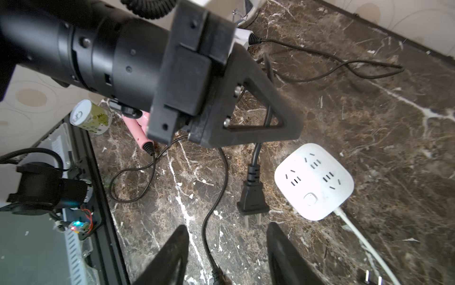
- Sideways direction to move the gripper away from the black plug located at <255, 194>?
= left
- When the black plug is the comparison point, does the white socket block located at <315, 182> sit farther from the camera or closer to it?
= farther
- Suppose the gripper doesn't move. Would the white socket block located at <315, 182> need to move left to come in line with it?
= Yep.
